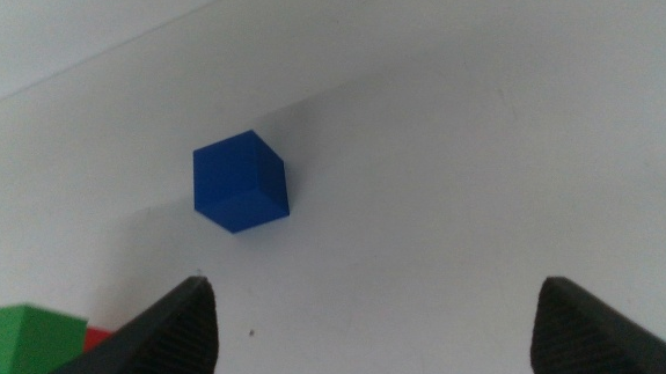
Q: how far till the fingertips are even with the blue cube
Use cm.
A: 24.4 cm
Q: Sideways move to line up with the blue cube, please. Use cm.
A: 8.2 cm to the left
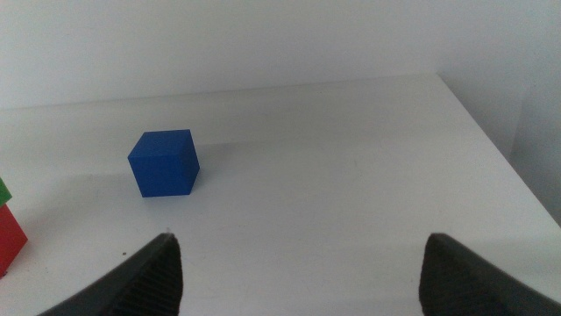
Q: how far till the fingertips are even with the blue cube at (164, 164)
Use cm.
A: 26.7 cm
Q: Sideways move to line up with the blue cube at (164, 164), please. Use cm.
A: 12.3 cm to the left
